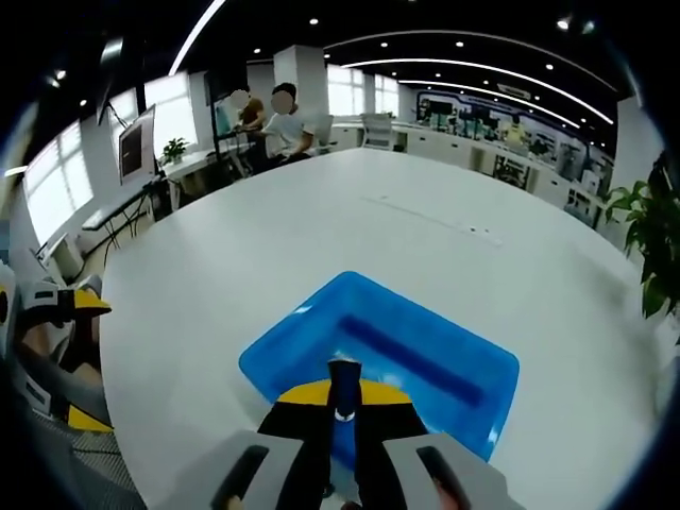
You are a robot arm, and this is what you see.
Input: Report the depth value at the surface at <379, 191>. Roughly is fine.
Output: Close to 49cm.
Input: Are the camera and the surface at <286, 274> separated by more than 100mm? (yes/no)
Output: yes
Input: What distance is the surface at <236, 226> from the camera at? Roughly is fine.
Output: Somewhere near 39cm.
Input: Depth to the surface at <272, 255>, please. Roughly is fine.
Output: Its depth is about 31cm.
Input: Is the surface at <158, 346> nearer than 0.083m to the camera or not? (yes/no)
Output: no
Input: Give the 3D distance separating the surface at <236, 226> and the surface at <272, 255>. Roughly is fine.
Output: It comes to 14cm.
